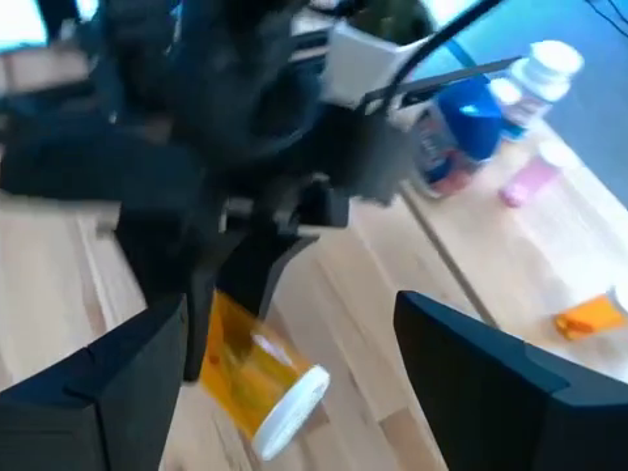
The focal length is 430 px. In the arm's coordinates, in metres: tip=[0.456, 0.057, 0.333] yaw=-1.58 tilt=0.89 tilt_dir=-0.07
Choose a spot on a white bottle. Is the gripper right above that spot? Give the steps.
White bottle: pixel (533, 87)
Spot straight below the gripper: (244, 437)
Error right in the picture ~ 0.244 m
Error up in the picture ~ 0.265 m
Picture right, in the arm's axes = (cos(yaw), sin(yaw)) = (cos(-1.58), sin(-1.58)) = (-0.009, -1.000)
Picture up, in the arm's axes = (-sin(yaw), cos(yaw)) = (1.000, -0.009)
Move = error right * picture right + error up * picture up = 0.244 * (-0.009, -1.000) + 0.265 * (1.000, -0.009) = (0.263, -0.246) m
New position = tip + move = (0.456, 0.057) + (0.263, -0.246) = (0.719, -0.189) m
Length of the move = sqrt(0.263**2 + (-0.246)**2) = 0.360 m
Lined up (within 0.02 m)? 0.360 >= 0.02, so no
